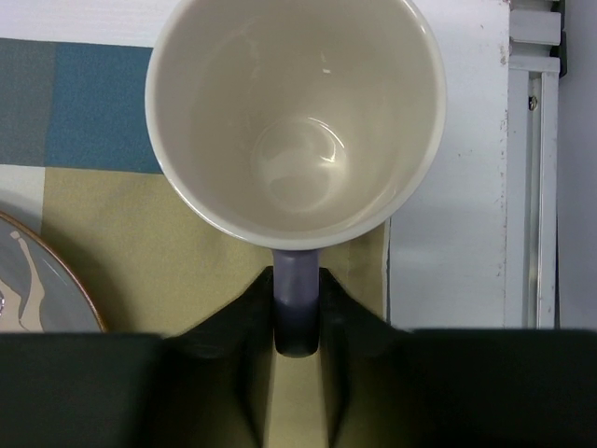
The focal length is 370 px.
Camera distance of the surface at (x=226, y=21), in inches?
4.2
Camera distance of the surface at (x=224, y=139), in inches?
5.1
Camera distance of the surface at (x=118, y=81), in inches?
7.6
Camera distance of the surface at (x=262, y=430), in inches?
3.2
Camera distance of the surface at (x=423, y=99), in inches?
4.0
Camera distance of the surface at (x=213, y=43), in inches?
4.3
